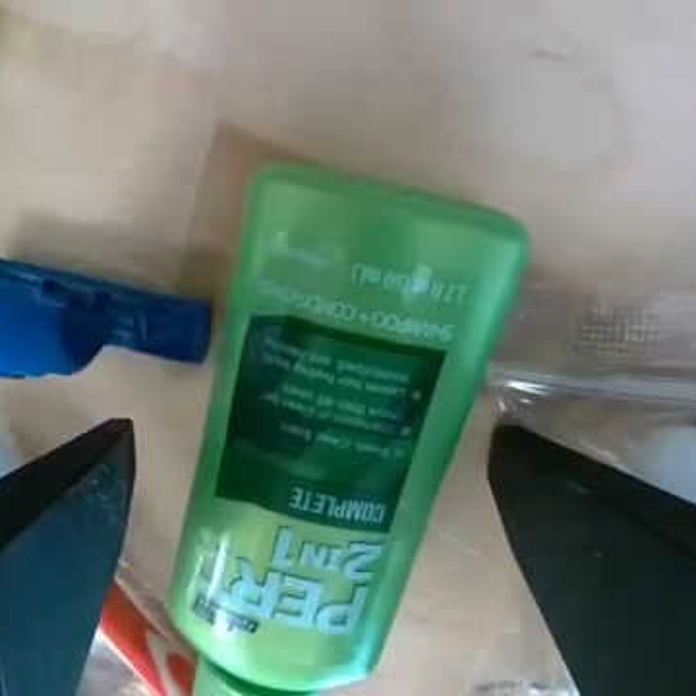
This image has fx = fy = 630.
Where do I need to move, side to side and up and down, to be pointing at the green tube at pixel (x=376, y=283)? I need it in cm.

0.5 right and 3.7 up

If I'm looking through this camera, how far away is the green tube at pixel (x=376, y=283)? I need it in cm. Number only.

8.0

